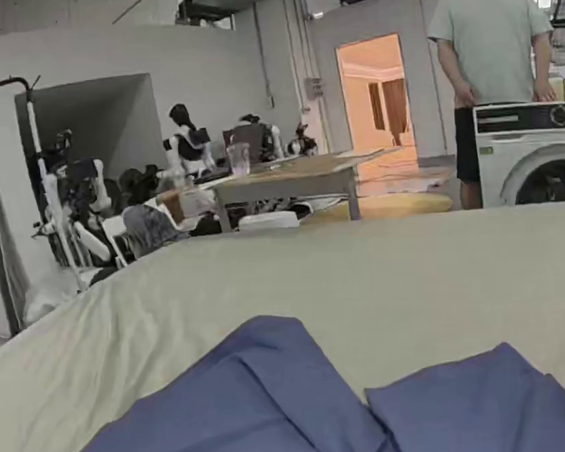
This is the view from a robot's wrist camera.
depth to the surface at (202,64) (feet) = 19
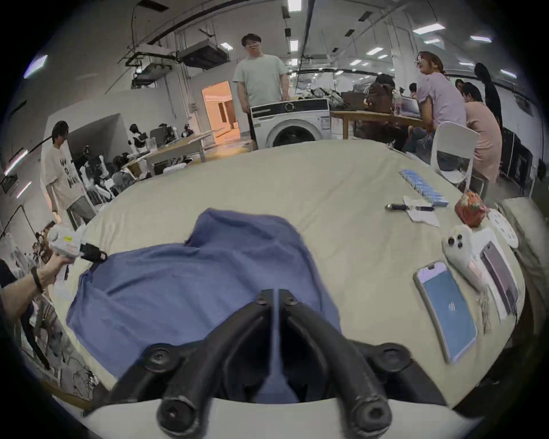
depth to the surface at (168,117) (feet) = 14
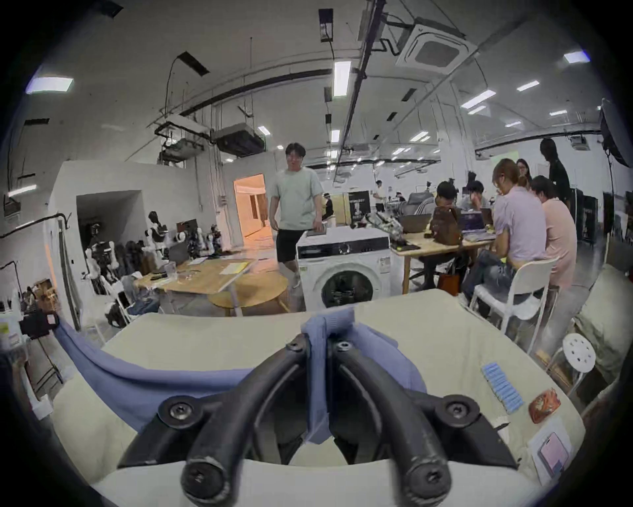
depth to the surface at (459,239) (feet) = 3
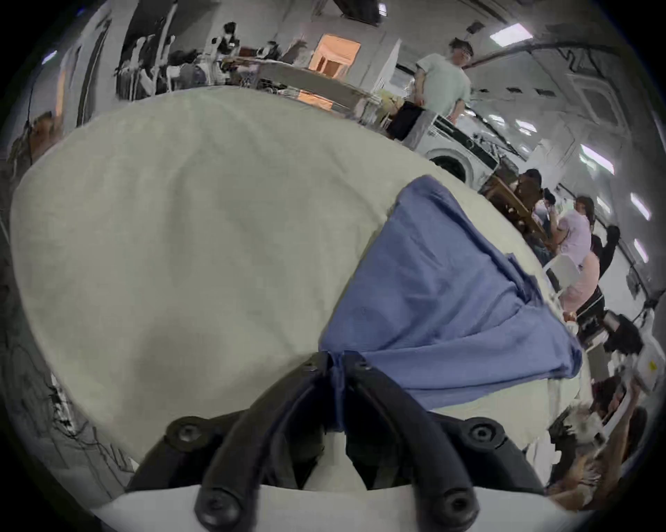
depth to the surface at (457,140) (feet) = 3
